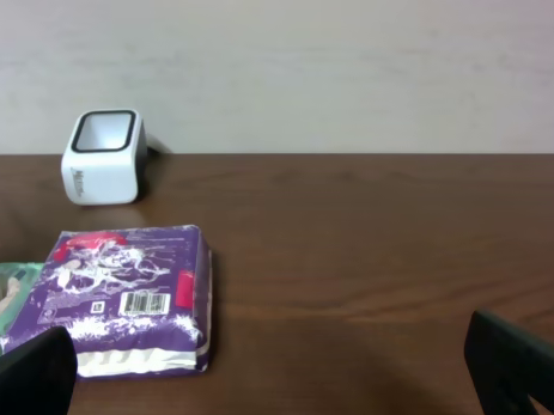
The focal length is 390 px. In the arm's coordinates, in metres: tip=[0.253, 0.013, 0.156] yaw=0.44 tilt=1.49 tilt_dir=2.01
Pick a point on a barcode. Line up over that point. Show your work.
Barcode: pixel (148, 304)
Where the gripper would land: below the image
Offset right in the image ≈ -0.075 m
Offset up in the image ≈ 0.127 m
Image right, in the arm's axes = (cos(yaw), sin(yaw)) = (cos(0.44), sin(0.44)) = (0.905, 0.426)
Image up, in the arm's axes = (-sin(yaw), cos(yaw)) = (-0.426, 0.905)
Move = offset right × image right + offset up × image up = -0.075 × (0.905, 0.426) + 0.127 × (-0.426, 0.905) = (-0.122, 0.083) m
Goal = tip + move = (0.253, 0.013) + (-0.122, 0.083) = (0.131, 0.096) m
Distance to move = √((-0.122)² + 0.083²) = 0.148 m
Lined up already (within 0.02 m)? 0.148 ≥ 0.02, so no
